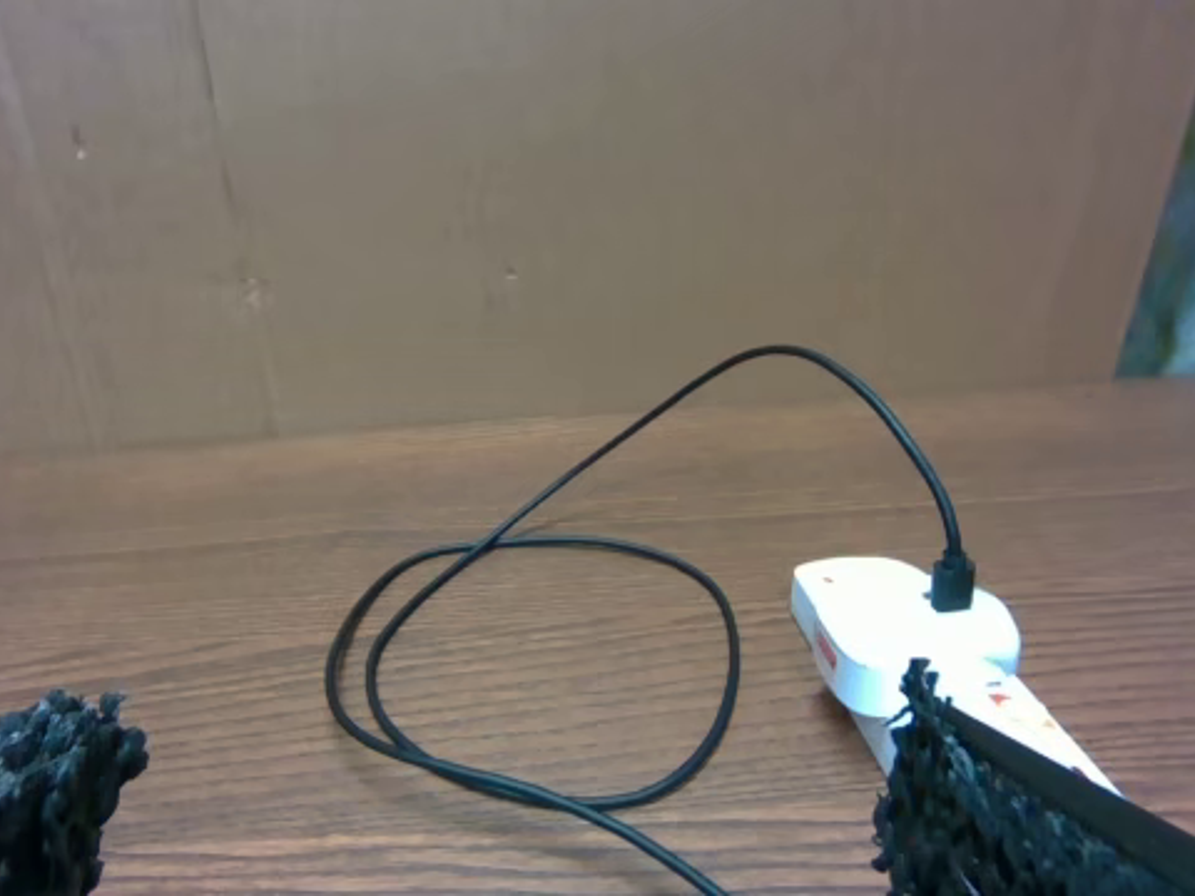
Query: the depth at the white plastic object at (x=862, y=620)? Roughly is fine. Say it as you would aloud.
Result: twelve inches
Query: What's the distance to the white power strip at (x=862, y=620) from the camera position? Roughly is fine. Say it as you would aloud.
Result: twelve inches
